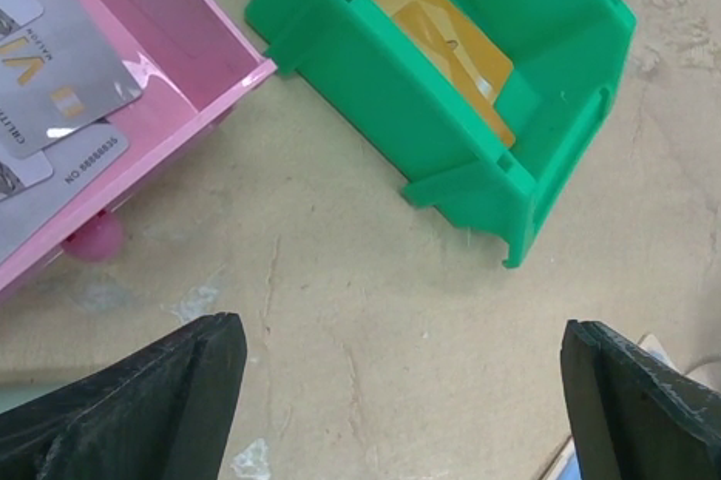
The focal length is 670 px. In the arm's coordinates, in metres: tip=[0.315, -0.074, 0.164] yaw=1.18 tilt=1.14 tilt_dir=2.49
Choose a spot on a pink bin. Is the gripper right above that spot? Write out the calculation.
Pink bin: at (189, 16)
Going straight down, the gripper lands at: (230, 351)
Offset right in the image ≈ -0.038 m
Offset up in the image ≈ 0.112 m
Image right, in the arm's axes = (cos(yaw), sin(yaw)) = (cos(1.18), sin(1.18)) = (0.381, 0.925)
Image up, in the arm's axes = (-sin(yaw), cos(yaw)) = (-0.925, 0.381)
Move = offset right · image right + offset up · image up = -0.038 · (0.381, 0.925) + 0.112 · (-0.925, 0.381) = (-0.118, 0.008) m
Target = tip + move = (0.315, -0.074) + (-0.118, 0.008) = (0.197, -0.066) m
Length of the move = √((-0.118)² + 0.008²) = 0.118 m
Lined up (within 0.02 m)? 0.118 ≥ 0.02, so no
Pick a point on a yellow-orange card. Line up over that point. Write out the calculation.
Yellow-orange card: at (451, 48)
Going straight down, the gripper lands at: (230, 351)
Offset right in the image ≈ 0.100 m
Offset up in the image ≈ 0.160 m
Image right, in the arm's axes = (cos(yaw), sin(yaw)) = (cos(1.18), sin(1.18)) = (0.381, 0.925)
Image up, in the arm's axes = (-sin(yaw), cos(yaw)) = (-0.925, 0.381)
Move = offset right · image right + offset up · image up = 0.100 · (0.381, 0.925) + 0.160 · (-0.925, 0.381) = (-0.110, 0.153) m
Target = tip + move = (0.315, -0.074) + (-0.110, 0.153) = (0.205, 0.079) m
Length of the move = √((-0.110)² + 0.153²) = 0.188 m
Lined up before the move (within 0.02 m)? 0.188 ≥ 0.02, so no
